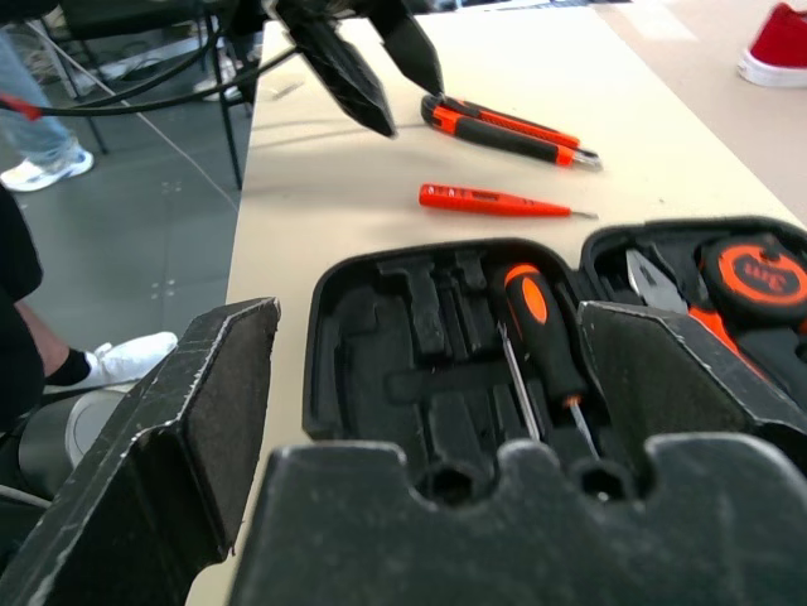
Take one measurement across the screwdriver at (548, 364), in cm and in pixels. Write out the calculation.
Physical size ~ 1.8 cm
Endpoints: (536, 369), (571, 356)
Apparent size = sqrt((571 - 536)**2 + (369 - 356)**2) = 37 px
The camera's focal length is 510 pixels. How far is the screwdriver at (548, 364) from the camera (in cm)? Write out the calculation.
Distance from the camera = focal length * physical size / apparent size = 510 * 1.8 / 37 = 24.8 cm
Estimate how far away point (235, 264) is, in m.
0.32
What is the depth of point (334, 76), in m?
0.26
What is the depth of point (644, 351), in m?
0.08
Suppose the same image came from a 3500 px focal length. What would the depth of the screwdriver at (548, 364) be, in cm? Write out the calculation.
Distance from the camera = focal length * physical size / apparent size = 3500 * 1.8 / 37 = 170.3 cm
